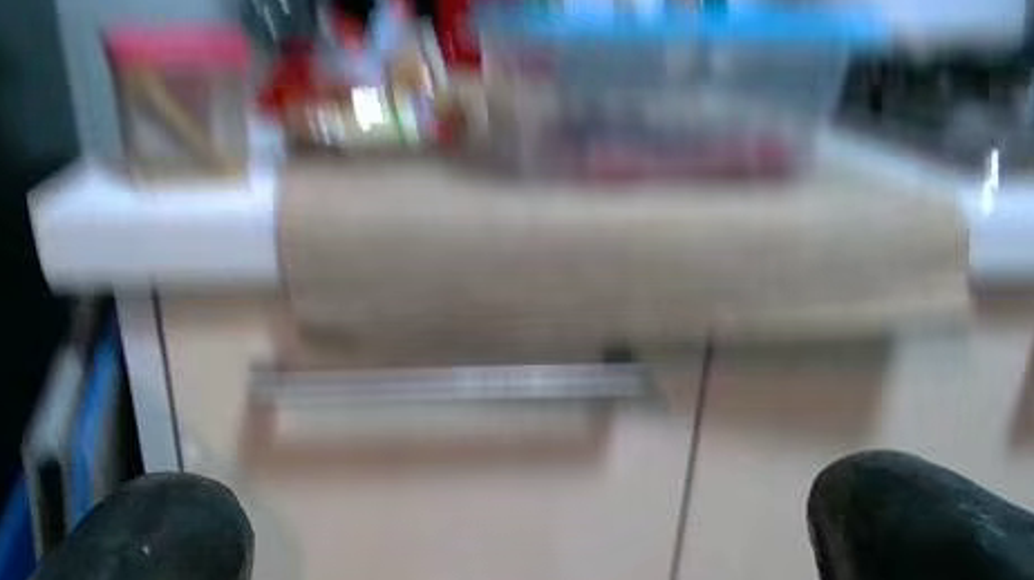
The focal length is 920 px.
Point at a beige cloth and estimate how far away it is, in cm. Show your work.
Location: (403, 251)
Opposite edges: (283, 256), (965, 246)
Apparent size = sqrt((965 - 283)**2 + (256 - 246)**2) = 682 px
Actual size ~ 32.7 cm
Distance = focal length * actual size / apparent size = 920 * 32.7 / 682 = 44.1 cm
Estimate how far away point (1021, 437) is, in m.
0.537
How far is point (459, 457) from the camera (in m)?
0.496
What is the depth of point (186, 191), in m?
0.426
